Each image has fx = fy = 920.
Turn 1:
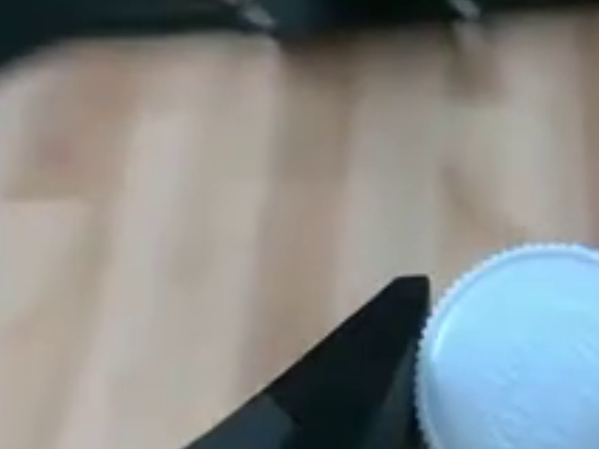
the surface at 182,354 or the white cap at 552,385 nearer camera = The white cap at 552,385
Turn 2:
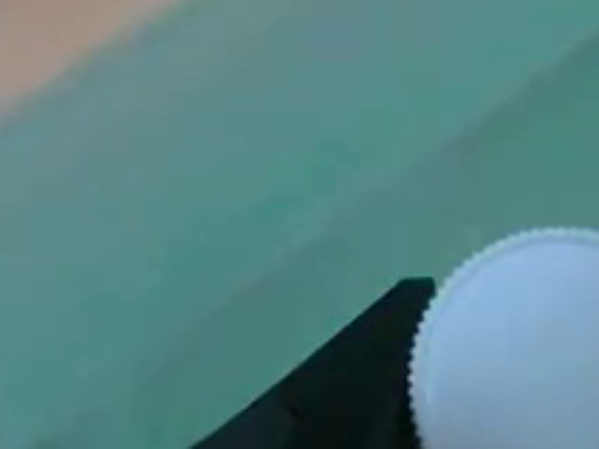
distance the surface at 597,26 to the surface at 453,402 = 0.09 m
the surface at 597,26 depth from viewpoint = 0.15 m
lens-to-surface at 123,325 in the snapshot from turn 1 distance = 0.42 m
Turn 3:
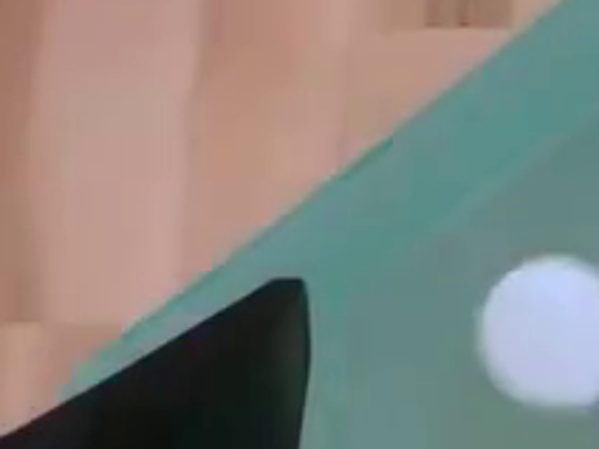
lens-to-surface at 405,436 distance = 0.23 m
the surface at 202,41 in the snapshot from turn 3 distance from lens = 0.27 m
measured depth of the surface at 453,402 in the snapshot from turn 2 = 0.09 m
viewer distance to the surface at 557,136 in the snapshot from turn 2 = 0.15 m
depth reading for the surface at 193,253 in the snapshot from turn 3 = 0.26 m
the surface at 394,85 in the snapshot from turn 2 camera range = 0.16 m
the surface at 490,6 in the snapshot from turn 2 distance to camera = 0.16 m
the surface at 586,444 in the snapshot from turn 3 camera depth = 0.22 m
